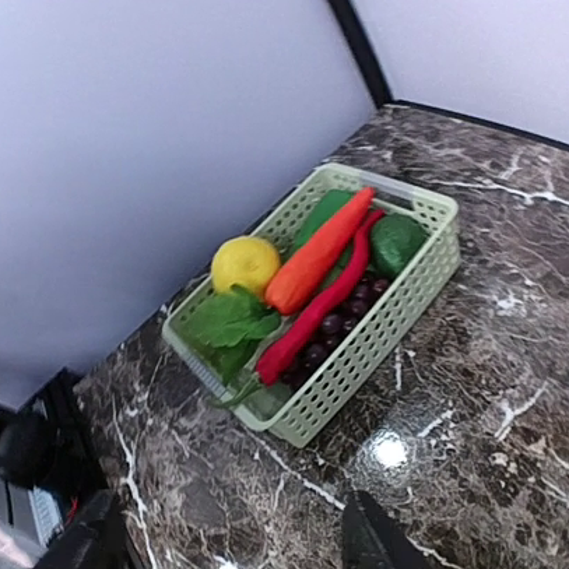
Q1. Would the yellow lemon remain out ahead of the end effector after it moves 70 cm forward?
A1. no

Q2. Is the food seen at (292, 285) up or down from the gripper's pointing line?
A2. down

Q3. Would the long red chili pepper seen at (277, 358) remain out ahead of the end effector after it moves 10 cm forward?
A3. yes

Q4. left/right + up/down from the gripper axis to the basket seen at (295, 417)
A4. right 5.6 cm, then down 20.7 cm

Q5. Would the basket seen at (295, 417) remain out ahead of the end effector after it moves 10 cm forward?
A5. yes

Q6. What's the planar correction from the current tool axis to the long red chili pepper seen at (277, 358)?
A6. right 4.0 cm, then down 16.8 cm

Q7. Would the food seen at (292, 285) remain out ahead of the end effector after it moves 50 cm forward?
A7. no

